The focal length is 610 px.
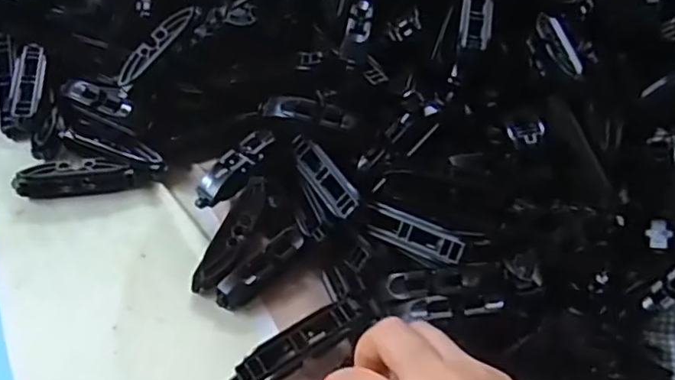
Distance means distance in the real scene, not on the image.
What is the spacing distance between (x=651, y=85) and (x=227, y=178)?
0.995 ft

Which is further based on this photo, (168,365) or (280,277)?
(280,277)

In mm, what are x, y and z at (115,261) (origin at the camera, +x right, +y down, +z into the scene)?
(-136, 44, 358)

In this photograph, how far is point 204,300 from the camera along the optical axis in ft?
1.15

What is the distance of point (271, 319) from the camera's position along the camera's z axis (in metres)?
0.35

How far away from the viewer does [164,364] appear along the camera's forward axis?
0.32m

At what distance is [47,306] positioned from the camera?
1.091 ft

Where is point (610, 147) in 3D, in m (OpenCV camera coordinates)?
(0.168, -0.026, 0.400)

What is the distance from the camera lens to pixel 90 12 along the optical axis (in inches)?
17.34

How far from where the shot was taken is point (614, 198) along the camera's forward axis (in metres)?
0.39

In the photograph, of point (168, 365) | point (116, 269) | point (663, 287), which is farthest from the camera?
point (663, 287)

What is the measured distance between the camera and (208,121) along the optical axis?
41.2 centimetres

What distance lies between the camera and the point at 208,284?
1.142 feet

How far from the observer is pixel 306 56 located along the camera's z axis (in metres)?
0.41

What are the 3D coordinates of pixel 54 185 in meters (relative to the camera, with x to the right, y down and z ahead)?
(-0.186, -0.003, 0.381)

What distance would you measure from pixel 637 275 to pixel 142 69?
342mm

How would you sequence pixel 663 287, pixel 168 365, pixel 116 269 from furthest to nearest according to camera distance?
pixel 663 287, pixel 116 269, pixel 168 365

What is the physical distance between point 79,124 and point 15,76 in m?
0.06

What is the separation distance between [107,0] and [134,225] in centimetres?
18.0

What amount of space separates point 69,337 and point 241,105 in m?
0.19

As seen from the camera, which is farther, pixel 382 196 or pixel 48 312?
pixel 382 196

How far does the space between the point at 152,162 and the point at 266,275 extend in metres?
0.11

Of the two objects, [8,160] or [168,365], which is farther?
[8,160]
